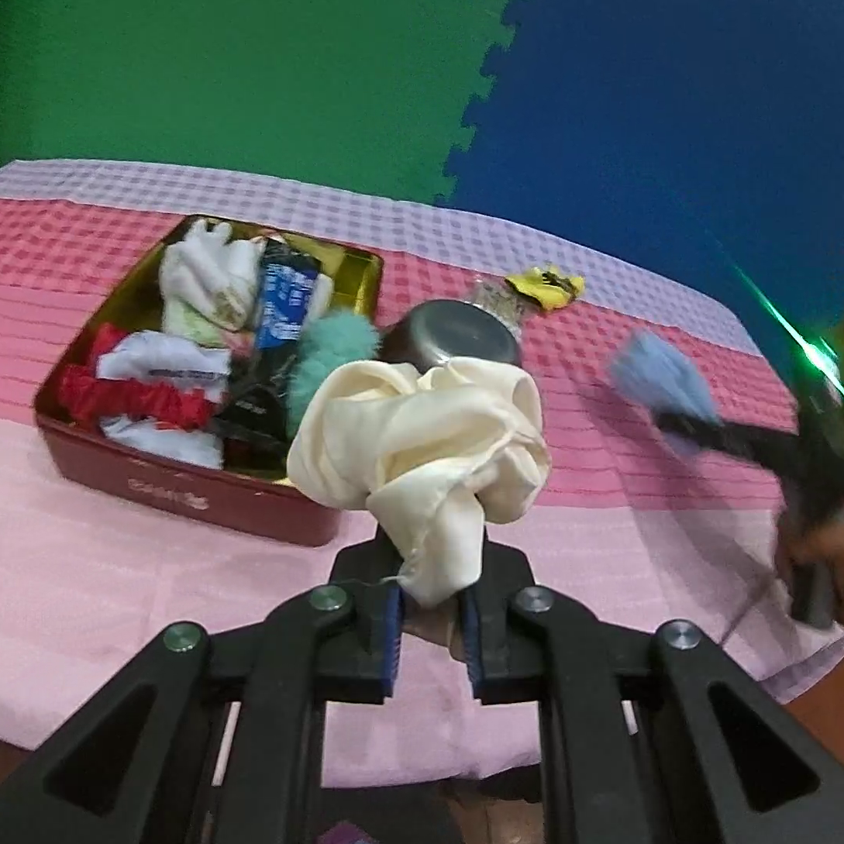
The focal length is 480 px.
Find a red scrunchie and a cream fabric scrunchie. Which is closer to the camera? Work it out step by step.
Red scrunchie: pixel (136, 397), depth ≈ 23.3 cm
Cream fabric scrunchie: pixel (418, 445), depth ≈ 9.6 cm
Comparison: 9.6 < 23.3
Closer: cream fabric scrunchie
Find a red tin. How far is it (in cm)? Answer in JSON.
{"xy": [190, 490], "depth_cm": 21.4}
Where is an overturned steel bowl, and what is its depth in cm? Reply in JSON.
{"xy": [449, 335], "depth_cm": 35.1}
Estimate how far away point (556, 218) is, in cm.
65.1
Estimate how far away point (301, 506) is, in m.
0.219
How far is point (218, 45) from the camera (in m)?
0.433
